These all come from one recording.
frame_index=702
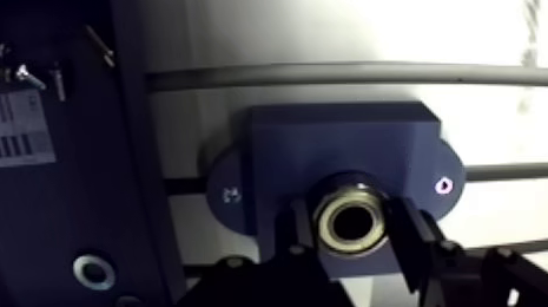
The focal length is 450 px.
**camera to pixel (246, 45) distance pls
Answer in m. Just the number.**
0.180

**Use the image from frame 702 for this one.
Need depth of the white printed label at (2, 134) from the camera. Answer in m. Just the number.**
0.185

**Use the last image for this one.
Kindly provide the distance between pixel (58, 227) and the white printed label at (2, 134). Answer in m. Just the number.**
0.055

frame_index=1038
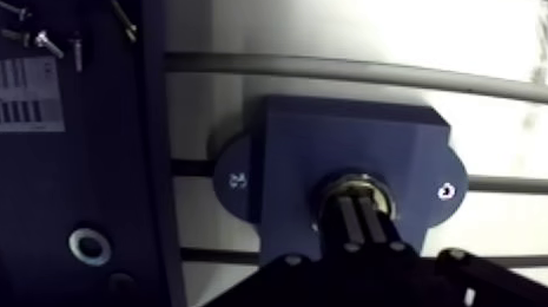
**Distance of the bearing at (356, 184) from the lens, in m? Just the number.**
0.177

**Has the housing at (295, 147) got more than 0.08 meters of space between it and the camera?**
yep

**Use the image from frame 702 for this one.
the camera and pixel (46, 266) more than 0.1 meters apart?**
yep

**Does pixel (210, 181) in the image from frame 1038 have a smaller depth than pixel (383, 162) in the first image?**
nope

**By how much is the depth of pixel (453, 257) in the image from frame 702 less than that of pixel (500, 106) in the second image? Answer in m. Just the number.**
0.067

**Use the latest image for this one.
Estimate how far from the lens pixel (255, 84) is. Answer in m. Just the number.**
0.191

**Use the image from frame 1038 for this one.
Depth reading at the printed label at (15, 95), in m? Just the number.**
0.185

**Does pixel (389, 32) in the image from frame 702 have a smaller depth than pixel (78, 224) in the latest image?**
yep

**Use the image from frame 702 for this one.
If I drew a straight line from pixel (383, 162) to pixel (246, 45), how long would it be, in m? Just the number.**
0.072

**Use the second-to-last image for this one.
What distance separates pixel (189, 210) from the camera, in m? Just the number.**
0.212

